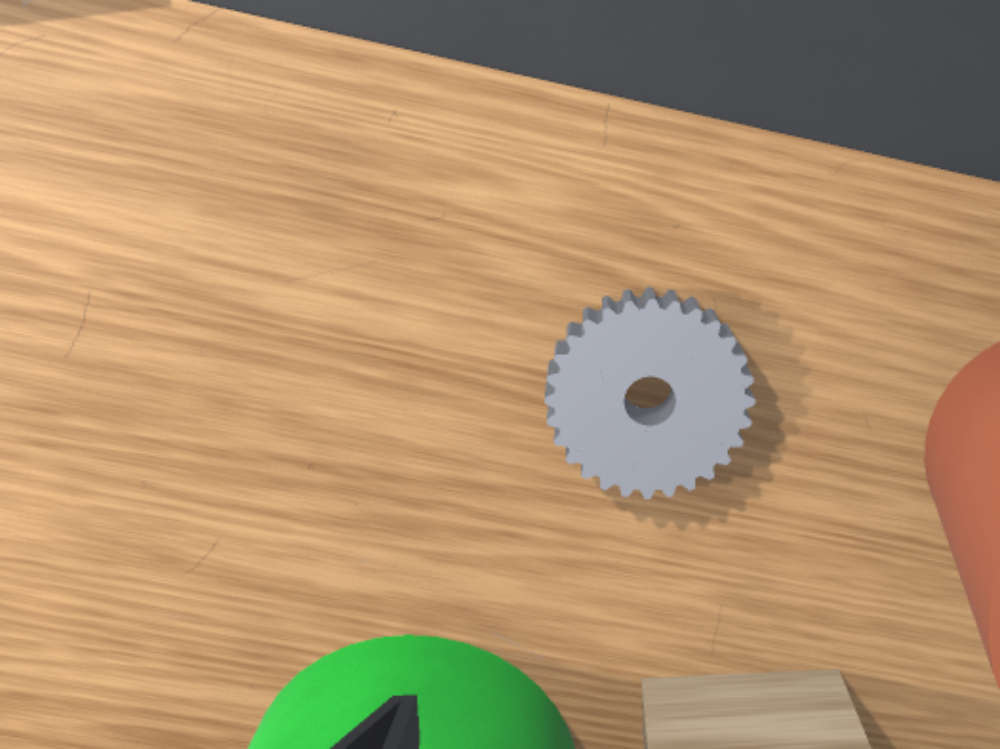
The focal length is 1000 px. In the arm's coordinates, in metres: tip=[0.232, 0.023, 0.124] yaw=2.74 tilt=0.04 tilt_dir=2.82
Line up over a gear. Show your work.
Gear: pixel (661, 429)
Where the gripper would land: (651, 376)
Offset right in the picture ≈ 0.003 m
Offset up in the picture ≈ -0.014 m
Picture right, in the arm's axes = (cos(yaw), sin(yaw)) = (cos(2.74), sin(2.74)) = (-0.920, 0.391)
Picture up, in the arm's axes = (-sin(yaw), cos(yaw)) = (-0.391, -0.920)
Move = offset right × picture right + offset up × picture up = 0.003 × (-0.920, 0.391) + (-0.014) × (-0.391, -0.920) = (0.003, 0.014) m
New position = tip + move = (0.232, 0.023) + (0.003, 0.014) = (0.235, 0.037) m
Distance to move = √(0.003² + 0.014²) = 0.014 m
Already lined up (within 0.02 m)? 0.014 < 0.02, so yes
